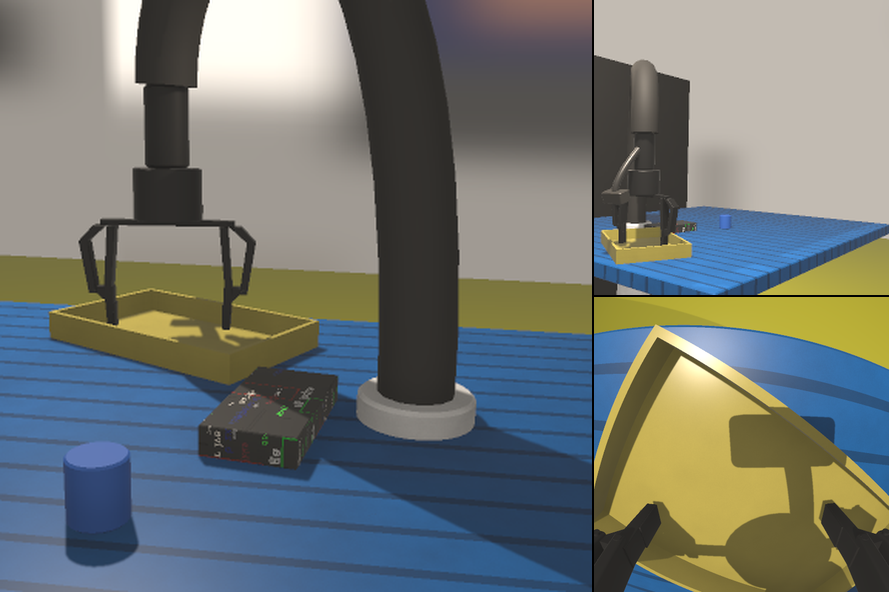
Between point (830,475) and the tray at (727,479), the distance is 6.7 centimetres.
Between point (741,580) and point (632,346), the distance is 20.2 centimetres.
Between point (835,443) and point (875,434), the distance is 3.4 centimetres.
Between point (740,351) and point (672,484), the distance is 9.0 centimetres.
